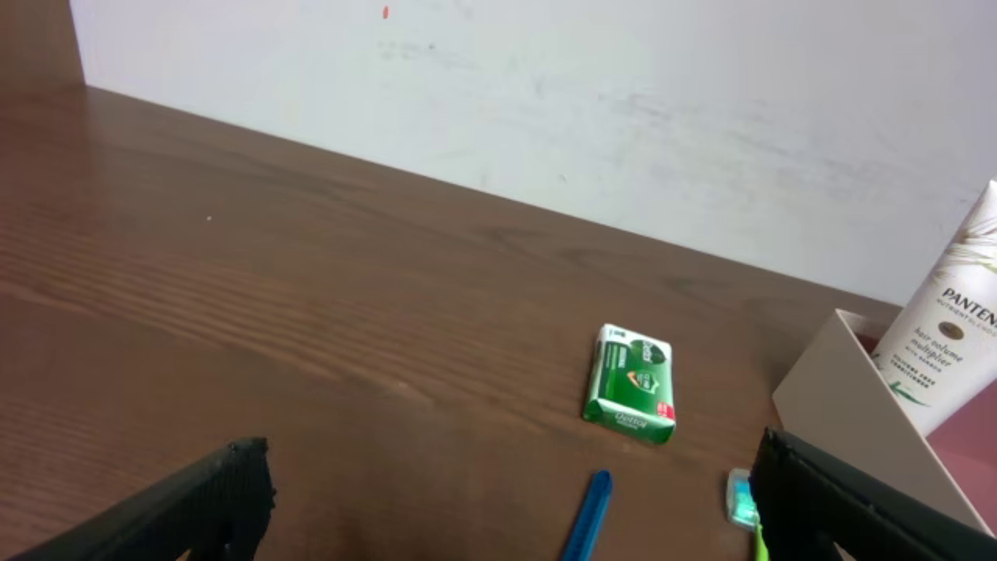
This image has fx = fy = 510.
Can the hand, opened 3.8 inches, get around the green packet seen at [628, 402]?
Yes.
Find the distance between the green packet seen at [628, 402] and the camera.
12.9 inches.
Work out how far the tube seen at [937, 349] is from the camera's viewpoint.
11.6 inches.
